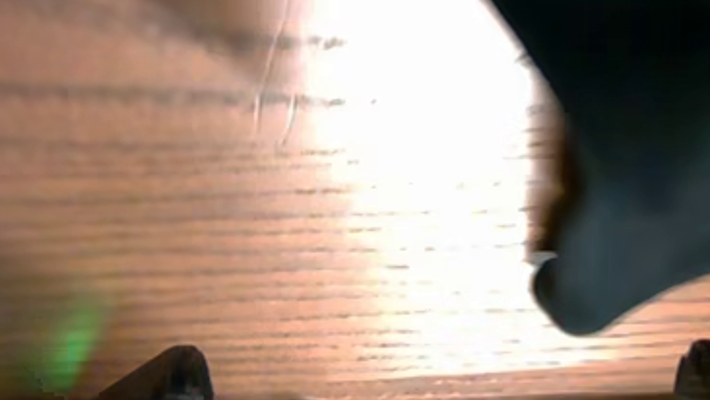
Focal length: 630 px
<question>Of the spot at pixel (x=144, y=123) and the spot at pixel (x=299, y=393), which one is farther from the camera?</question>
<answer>Of the spot at pixel (x=299, y=393) and the spot at pixel (x=144, y=123), the one sitting further away is the spot at pixel (x=299, y=393).</answer>
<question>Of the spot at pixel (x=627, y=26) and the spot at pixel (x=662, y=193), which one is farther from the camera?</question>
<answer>Of the spot at pixel (x=662, y=193) and the spot at pixel (x=627, y=26), the one sitting further away is the spot at pixel (x=662, y=193).</answer>
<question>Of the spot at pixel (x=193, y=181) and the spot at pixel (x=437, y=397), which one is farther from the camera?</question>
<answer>Of the spot at pixel (x=437, y=397) and the spot at pixel (x=193, y=181), the one sitting further away is the spot at pixel (x=437, y=397).</answer>
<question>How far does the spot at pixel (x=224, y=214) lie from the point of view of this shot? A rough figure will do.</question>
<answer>As far as I can tell, the spot at pixel (x=224, y=214) is 15 centimetres from the camera.</answer>
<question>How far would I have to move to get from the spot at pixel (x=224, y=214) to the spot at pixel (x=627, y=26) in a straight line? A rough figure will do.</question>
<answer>The real-world distance between the spot at pixel (x=224, y=214) and the spot at pixel (x=627, y=26) is approximately 10 centimetres.</answer>
